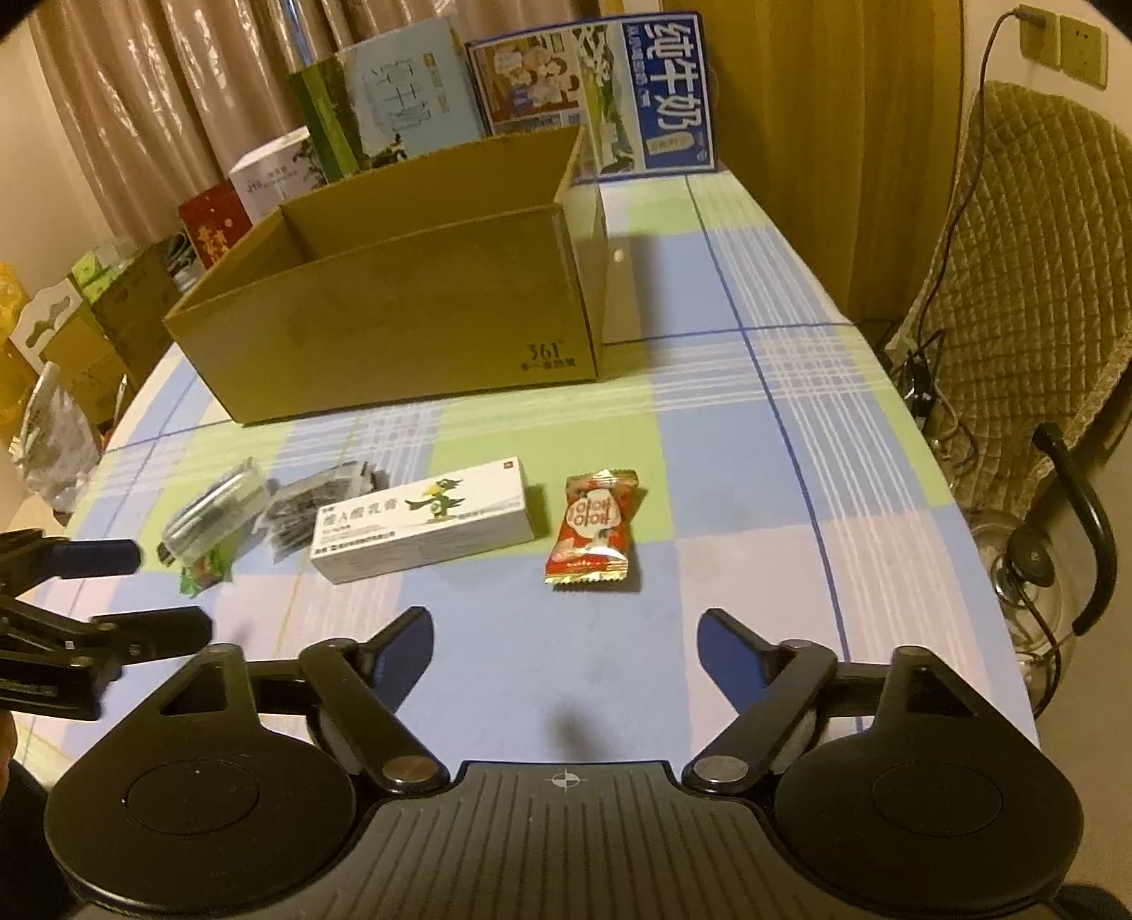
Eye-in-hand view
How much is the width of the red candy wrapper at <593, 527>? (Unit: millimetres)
34 mm.

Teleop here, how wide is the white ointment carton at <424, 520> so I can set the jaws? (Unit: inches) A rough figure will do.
2 in.

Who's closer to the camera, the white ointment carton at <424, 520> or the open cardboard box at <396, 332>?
The white ointment carton.

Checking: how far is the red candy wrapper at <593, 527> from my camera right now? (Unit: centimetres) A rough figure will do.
26 cm.

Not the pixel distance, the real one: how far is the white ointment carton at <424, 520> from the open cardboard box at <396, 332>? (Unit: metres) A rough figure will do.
0.14 m.

